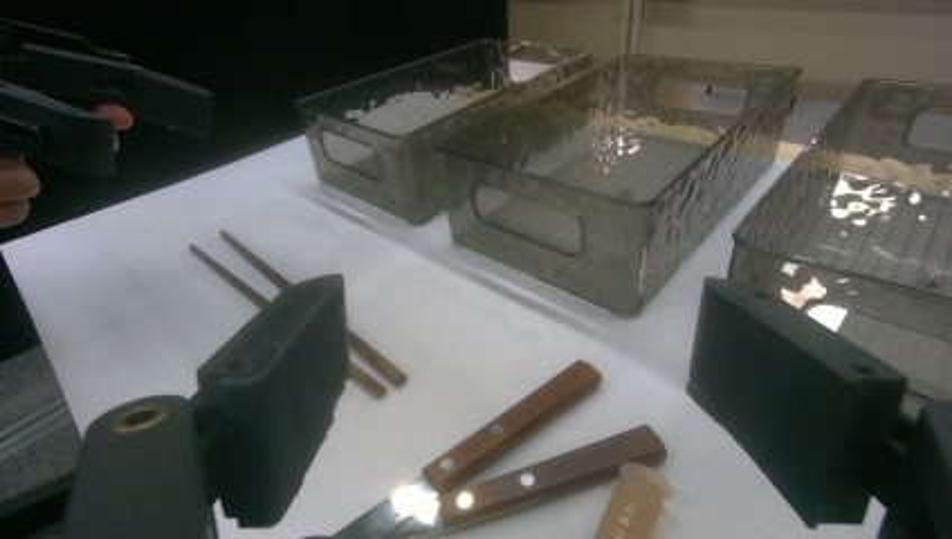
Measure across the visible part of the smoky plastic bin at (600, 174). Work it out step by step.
Physical size ≈ 21.5 cm
Edge pixels: (443, 167), (741, 193)
Size in the image = √((741 - 443)² + (193 - 167)²) = 299 px
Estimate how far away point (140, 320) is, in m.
0.332
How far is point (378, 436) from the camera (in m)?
0.238
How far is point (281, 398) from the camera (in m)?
0.072
